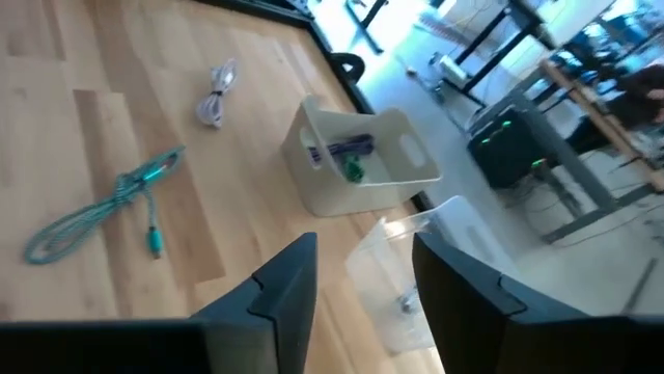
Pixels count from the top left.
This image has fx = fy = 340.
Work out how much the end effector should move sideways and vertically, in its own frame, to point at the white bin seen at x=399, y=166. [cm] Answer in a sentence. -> In the end effector's frame, pointing the fingers straight at the white bin seen at x=399, y=166 calls for a shift of 8.3 centimeters to the right and 9.9 centimeters down.
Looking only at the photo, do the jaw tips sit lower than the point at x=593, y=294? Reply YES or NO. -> NO.
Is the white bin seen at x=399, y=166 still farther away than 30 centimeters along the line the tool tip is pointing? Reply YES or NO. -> YES
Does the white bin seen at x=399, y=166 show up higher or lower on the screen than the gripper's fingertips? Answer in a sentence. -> In the image, the white bin seen at x=399, y=166 appears higher than the gripper's fingertips.
